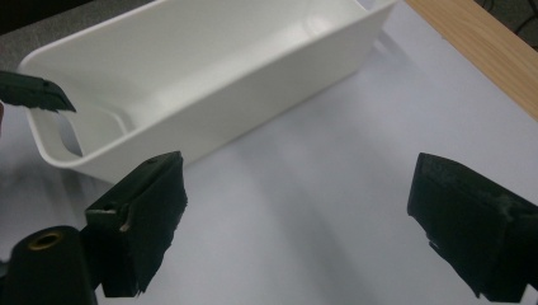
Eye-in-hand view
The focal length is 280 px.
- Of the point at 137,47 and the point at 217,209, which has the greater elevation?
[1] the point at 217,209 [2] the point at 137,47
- [2] the point at 137,47
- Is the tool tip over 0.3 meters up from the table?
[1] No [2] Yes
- [1] No
